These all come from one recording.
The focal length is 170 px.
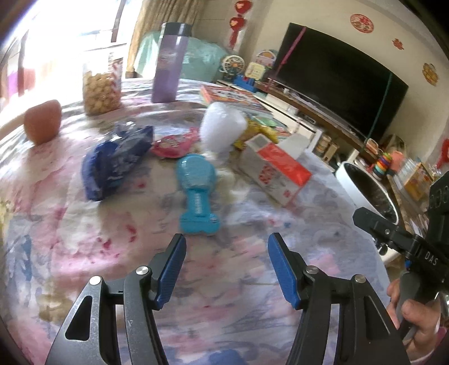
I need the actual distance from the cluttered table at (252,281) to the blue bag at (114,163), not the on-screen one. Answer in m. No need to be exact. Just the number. 0.16
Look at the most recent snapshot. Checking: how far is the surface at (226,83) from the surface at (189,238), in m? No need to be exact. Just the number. 1.76
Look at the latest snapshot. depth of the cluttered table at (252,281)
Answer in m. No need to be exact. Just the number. 0.14
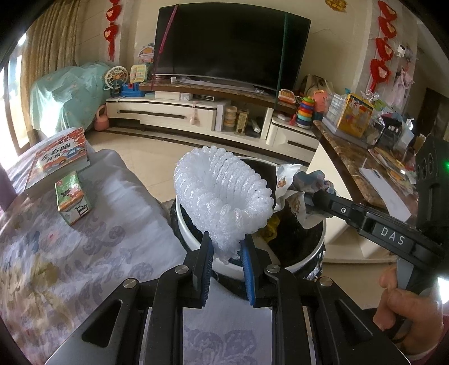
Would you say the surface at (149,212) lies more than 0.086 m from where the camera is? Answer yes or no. Yes.
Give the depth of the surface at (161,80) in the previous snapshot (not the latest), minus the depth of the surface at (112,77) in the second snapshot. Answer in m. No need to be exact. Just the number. -0.76
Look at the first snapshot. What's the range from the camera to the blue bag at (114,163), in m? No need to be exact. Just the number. 0.13
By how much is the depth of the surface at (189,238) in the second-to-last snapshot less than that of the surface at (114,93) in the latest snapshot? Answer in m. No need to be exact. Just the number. 1.02
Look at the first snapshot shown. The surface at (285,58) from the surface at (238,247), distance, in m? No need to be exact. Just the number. 1.59
